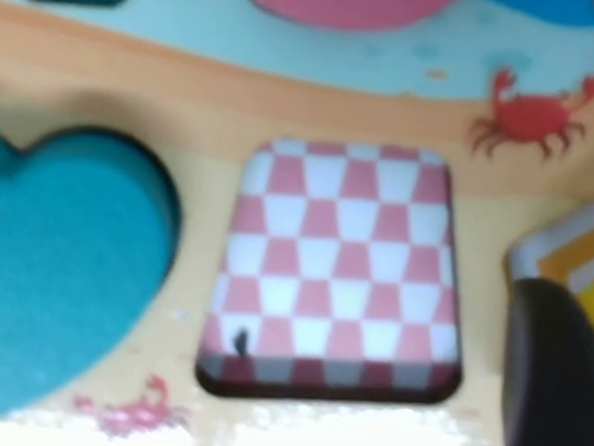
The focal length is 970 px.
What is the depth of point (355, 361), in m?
0.13
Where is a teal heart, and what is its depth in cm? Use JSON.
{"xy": [4, 265], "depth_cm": 11.1}
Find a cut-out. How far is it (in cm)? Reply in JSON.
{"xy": [334, 302], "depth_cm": 12.8}
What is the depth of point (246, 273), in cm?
12.6
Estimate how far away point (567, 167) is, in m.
0.12
